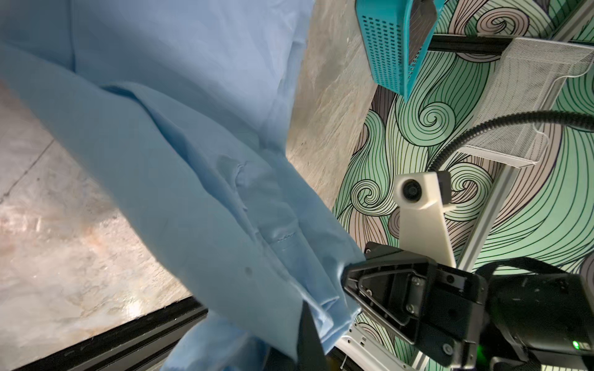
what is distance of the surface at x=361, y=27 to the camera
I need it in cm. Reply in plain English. Depth: 42.0 centimetres.
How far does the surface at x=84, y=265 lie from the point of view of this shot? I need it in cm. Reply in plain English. 16.9 centimetres or so.
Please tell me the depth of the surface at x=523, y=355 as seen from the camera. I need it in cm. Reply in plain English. 19.0 centimetres.
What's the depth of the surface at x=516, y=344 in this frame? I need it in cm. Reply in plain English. Looks like 18.4 centimetres.
